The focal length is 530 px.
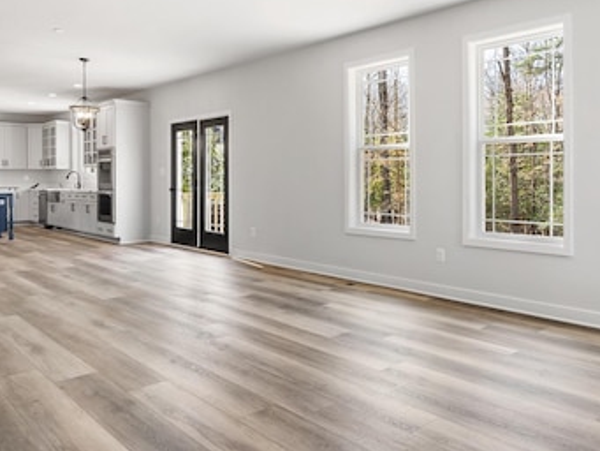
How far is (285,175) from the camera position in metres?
6.72

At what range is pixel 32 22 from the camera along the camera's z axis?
5.55 m

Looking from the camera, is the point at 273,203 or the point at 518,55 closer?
the point at 518,55

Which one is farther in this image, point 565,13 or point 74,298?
point 74,298

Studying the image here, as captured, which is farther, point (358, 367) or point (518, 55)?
point (518, 55)

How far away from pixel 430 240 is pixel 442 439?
113 inches

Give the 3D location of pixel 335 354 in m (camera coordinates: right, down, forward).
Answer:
(0.24, 0.79, 3.37)

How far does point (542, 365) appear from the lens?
3066mm

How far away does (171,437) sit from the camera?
94.8 inches

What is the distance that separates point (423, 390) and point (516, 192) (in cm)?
229

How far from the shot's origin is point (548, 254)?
4047 mm

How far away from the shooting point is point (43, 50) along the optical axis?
6.72m

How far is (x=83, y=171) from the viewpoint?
12.4m

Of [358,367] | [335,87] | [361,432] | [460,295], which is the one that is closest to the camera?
[361,432]

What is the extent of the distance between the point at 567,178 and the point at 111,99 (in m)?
8.45

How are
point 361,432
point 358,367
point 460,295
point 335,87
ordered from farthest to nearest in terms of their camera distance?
point 335,87 → point 460,295 → point 358,367 → point 361,432

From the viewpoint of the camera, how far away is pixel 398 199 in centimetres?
546

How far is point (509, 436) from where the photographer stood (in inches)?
89.3

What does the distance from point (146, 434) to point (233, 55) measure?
5.38 m

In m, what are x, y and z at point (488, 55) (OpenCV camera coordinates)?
(1.71, -1.53, 4.49)

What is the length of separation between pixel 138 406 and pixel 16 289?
3408 mm

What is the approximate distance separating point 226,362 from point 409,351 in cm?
114

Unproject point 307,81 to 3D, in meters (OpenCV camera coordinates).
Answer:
(0.11, -1.75, 6.31)
